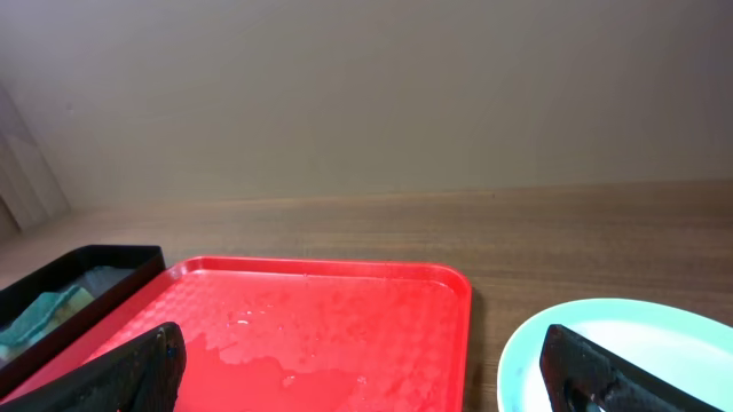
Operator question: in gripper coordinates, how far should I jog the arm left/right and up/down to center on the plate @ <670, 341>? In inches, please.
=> 9.1 inches to the right, 5.4 inches down
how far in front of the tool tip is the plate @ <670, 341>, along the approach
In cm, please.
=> 14.0 centimeters
